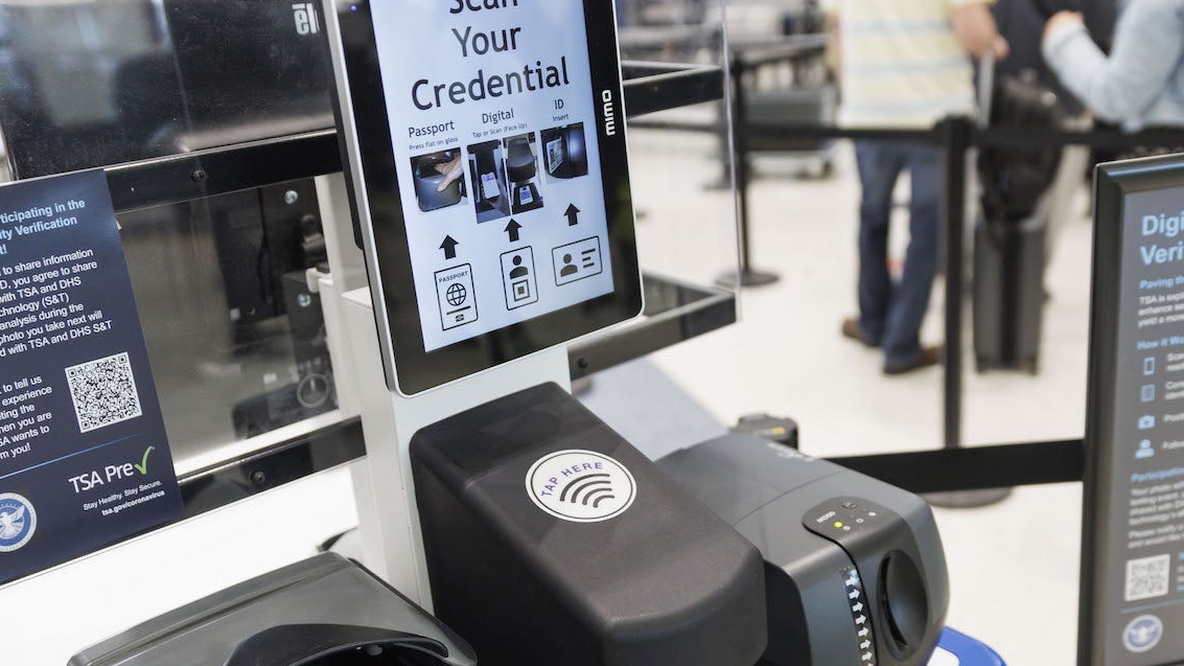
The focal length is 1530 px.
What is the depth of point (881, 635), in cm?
129.9
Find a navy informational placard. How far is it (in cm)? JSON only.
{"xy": [26, 372], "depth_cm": 114.0}
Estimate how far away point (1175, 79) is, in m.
3.566
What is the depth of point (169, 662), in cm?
110.8
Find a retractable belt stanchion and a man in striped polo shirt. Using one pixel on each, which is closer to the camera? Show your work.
Retractable belt stanchion: pixel (957, 293), depth ~ 349.3 cm
Man in striped polo shirt: pixel (907, 72), depth ~ 428.2 cm
Compare the depths: 349.3 < 428.2
Closer: retractable belt stanchion
